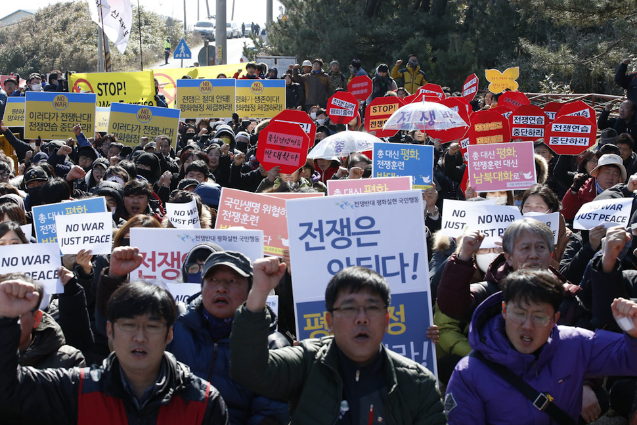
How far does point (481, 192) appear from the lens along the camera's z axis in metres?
6.38

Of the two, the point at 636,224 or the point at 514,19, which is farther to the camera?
the point at 514,19

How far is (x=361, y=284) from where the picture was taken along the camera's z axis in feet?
8.26

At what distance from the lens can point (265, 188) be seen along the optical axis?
23.8 ft

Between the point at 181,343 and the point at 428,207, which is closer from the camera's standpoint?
the point at 181,343

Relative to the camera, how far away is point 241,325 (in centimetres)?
233

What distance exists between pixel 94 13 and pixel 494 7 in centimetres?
1068

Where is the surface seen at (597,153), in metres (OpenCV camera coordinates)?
(2.92, -0.62, 7.17)

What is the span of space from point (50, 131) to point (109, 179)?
14.1 feet

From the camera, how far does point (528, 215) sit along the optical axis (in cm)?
450

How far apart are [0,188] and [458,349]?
450cm

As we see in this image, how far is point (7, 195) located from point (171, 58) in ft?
152

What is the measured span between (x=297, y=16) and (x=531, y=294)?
855 inches

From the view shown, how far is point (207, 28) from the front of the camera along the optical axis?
5569 cm

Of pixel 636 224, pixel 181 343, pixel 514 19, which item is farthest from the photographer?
pixel 514 19

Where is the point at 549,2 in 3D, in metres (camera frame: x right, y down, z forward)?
(3.86, -3.49, 11.45)

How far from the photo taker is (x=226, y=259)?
10.1 ft

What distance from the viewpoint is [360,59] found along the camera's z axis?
2216cm

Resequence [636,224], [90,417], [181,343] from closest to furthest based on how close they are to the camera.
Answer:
[90,417]
[181,343]
[636,224]

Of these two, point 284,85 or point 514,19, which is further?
point 514,19

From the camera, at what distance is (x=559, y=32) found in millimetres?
18859

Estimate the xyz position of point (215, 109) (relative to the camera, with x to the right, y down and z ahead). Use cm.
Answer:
(-177, -178, 1183)

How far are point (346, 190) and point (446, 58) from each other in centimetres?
1497
